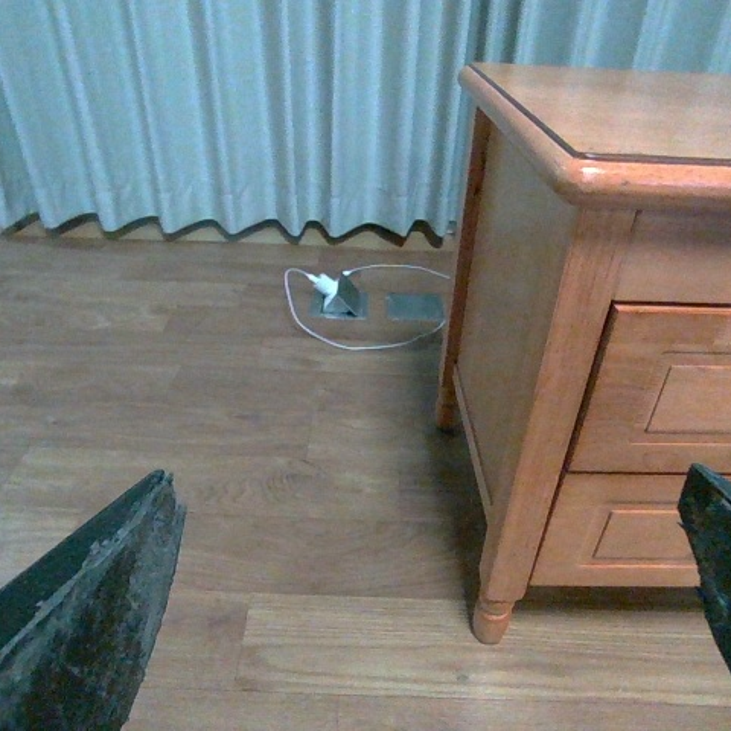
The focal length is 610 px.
Prompt: What is the depth gap between the gripper fingertips and the drawer at (730, 389), along the approach direction only in inches? Roughly is fine.
Response: 12

Prompt: lateral offset of the drawer at (730, 389) from the gripper fingers in inches? Roughly is fine. Count left as positive.
Response: -10

